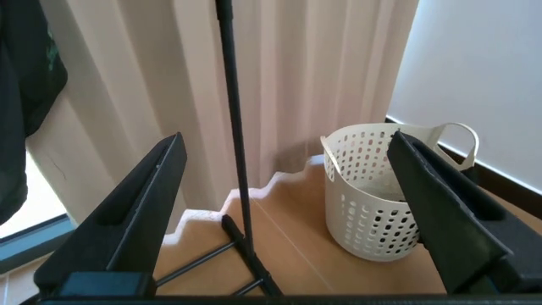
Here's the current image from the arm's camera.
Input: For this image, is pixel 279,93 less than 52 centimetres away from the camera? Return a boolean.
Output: false
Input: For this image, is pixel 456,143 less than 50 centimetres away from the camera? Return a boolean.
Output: false
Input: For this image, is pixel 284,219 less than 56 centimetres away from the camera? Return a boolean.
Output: false
